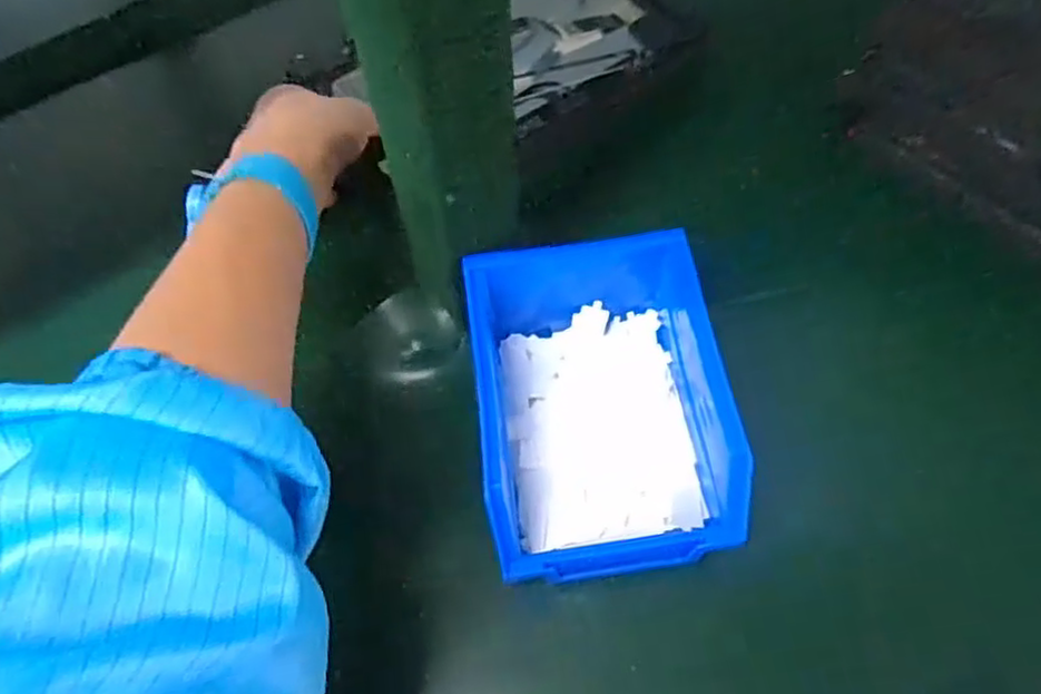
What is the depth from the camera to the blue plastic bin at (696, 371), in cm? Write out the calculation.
Opposite edges: (595, 240), (637, 572)
Physical size parallel to the image plane ≈ 15.8 cm
Size in the image = √((637 - 595)² + (572 - 240)²) = 335 px
Focal length ≈ 740 px
Distance from the camera = focal length · physical size / size in the image = 740 · 15.8 / 335 = 34.9 cm
